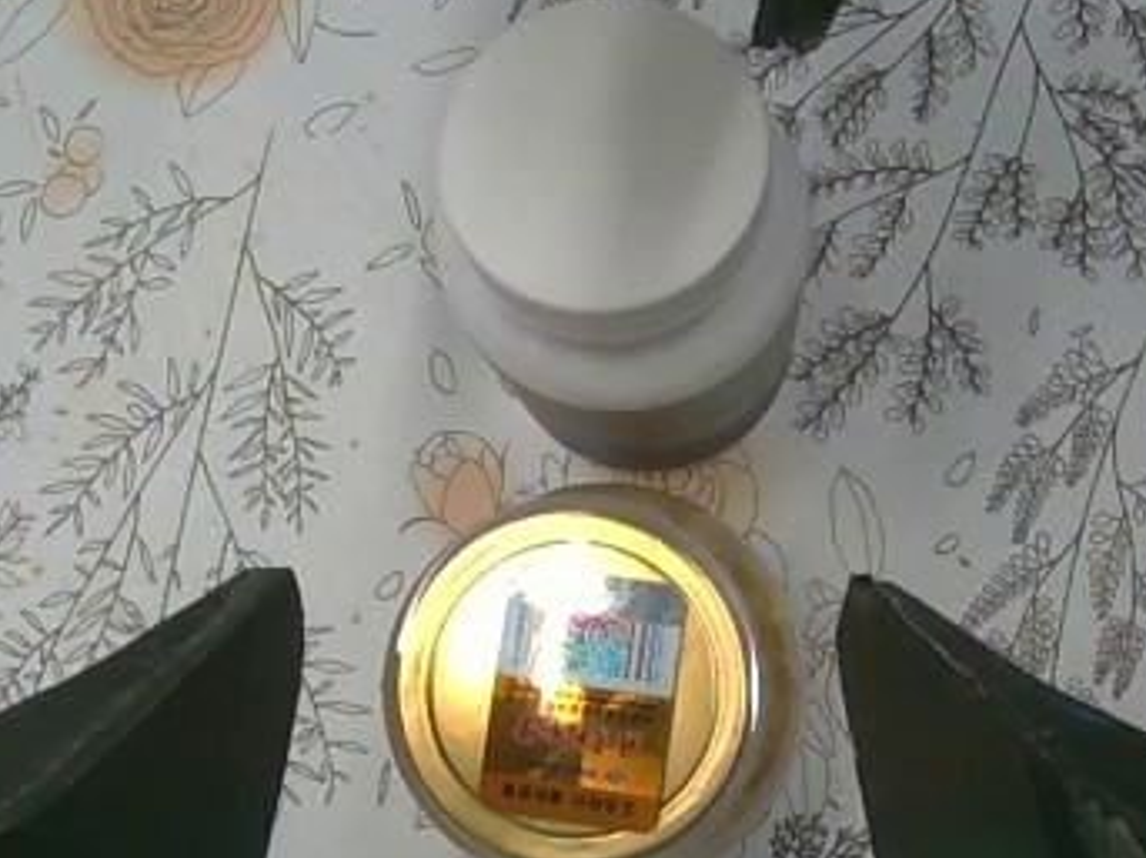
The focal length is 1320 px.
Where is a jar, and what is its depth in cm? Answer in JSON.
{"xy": [619, 178], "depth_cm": 14.9}
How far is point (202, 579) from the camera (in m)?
0.238
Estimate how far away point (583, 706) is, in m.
0.131
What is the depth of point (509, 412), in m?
0.236
